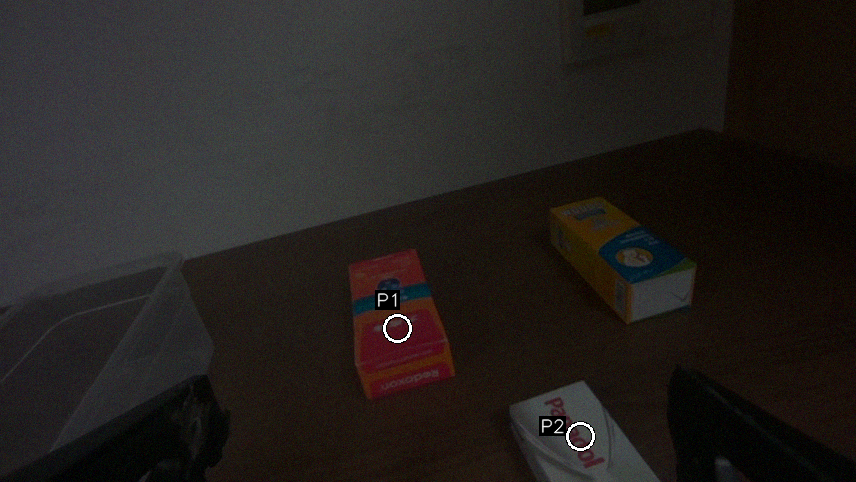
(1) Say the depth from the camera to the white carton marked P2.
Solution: 24.3 centimeters.
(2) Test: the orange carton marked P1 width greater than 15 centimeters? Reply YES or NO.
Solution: NO.
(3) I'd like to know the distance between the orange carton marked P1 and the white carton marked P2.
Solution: 14.7 centimeters.
